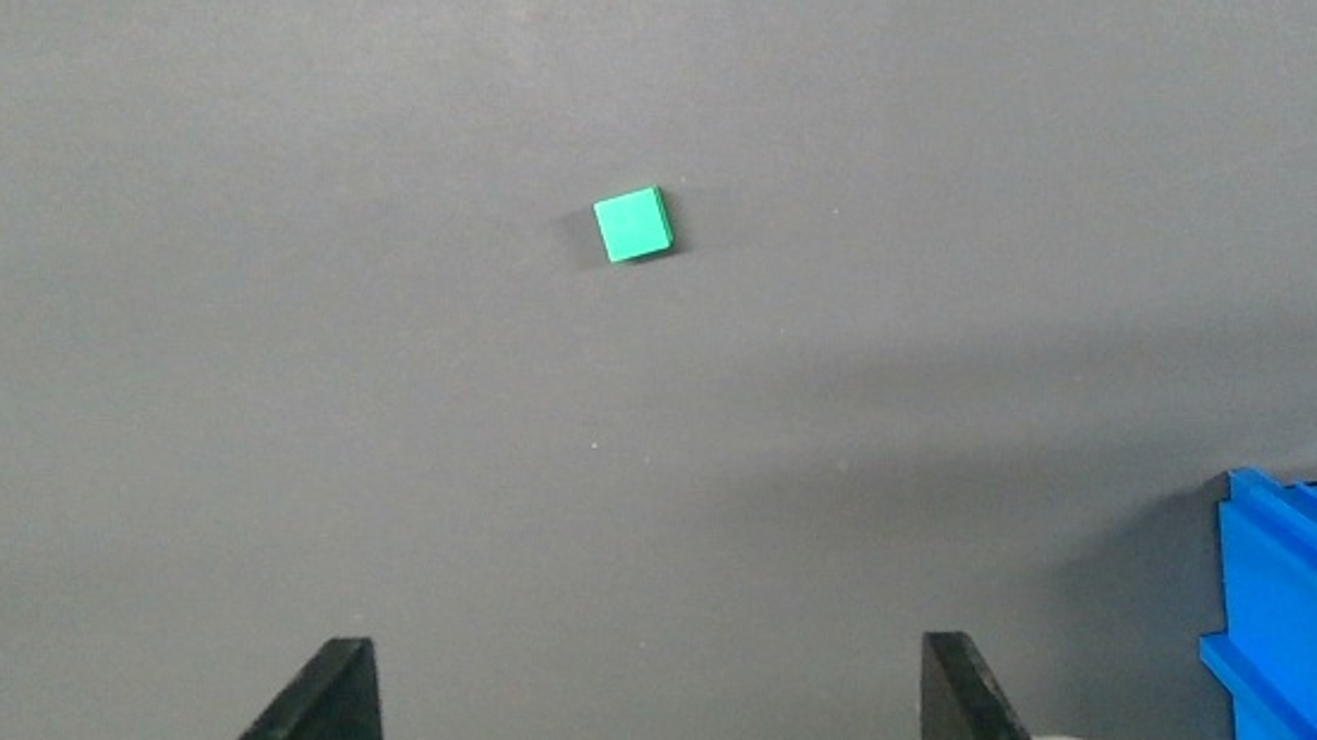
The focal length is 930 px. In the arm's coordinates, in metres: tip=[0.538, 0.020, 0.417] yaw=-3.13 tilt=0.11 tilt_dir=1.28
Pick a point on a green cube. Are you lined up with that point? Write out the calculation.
Green cube: at (633, 221)
Spot straight below the gripper: (716, 316)
Gap right in the image: about -0.046 m
Gap up in the image: about 0.062 m
Image right, in the arm's axes = (cos(yaw), sin(yaw)) = (cos(-3.13), sin(-3.13)) = (-1.000, -0.012)
Image up, in the arm's axes = (-sin(yaw), cos(yaw)) = (0.012, -1.000)
Move = gap right * image right + gap up * image up = -0.046 * (-1.000, -0.012) + 0.062 * (0.012, -1.000) = (0.047, -0.061) m
Target = tip + move = (0.538, 0.020) + (0.047, -0.061) = (0.585, -0.041) m
Length of the move = sqrt(0.047^2 + (-0.061)^2) = 0.077 m
Lined up (within 0.02 m)? 0.077 >= 0.02, so no
